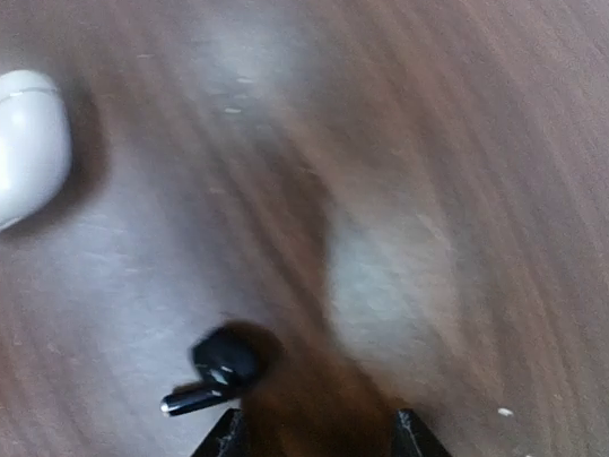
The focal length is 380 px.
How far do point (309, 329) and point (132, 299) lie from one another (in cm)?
4.9

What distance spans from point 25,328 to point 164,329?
2.06 inches

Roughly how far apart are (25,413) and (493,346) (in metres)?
0.15

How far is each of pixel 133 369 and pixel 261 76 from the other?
91 mm

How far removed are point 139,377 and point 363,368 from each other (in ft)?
0.21

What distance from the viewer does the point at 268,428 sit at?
0.10 metres

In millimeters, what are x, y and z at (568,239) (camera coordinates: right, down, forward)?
(80, 3, 97)

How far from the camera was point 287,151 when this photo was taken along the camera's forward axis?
0.10m

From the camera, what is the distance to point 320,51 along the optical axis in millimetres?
103

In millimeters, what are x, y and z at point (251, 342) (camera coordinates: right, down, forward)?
(-14, 30, 97)

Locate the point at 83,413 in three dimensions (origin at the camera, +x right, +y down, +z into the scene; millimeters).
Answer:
(-69, 57, 96)

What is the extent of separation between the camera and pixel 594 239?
0.10 meters

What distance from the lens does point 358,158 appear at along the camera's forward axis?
100 mm

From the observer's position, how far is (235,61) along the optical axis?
0.10m

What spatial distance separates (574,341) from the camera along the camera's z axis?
9.4 cm

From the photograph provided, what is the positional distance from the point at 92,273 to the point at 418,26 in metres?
0.12

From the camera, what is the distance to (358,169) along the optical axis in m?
0.10

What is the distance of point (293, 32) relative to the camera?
10.3 centimetres
